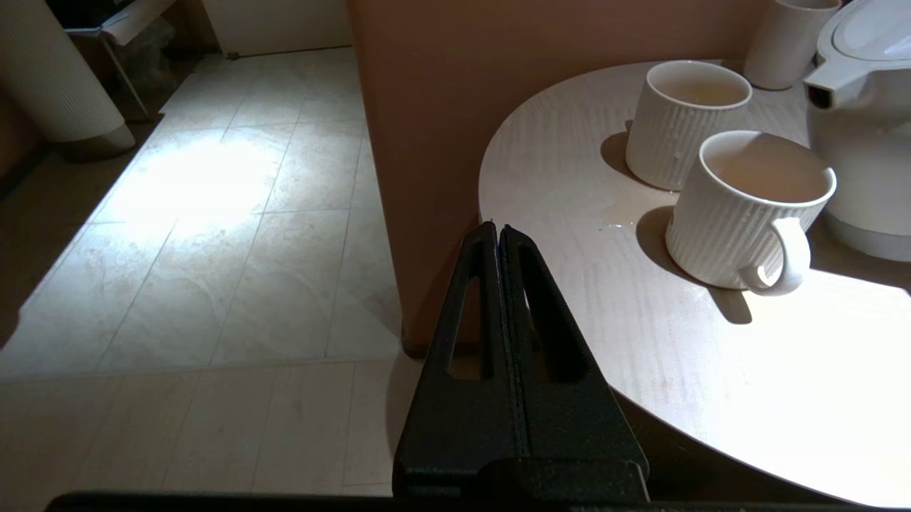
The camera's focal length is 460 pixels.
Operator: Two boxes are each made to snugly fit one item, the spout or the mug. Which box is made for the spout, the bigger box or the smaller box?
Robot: the smaller box
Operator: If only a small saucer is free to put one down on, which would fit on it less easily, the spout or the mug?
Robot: the mug
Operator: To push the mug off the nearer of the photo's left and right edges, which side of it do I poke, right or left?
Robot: left
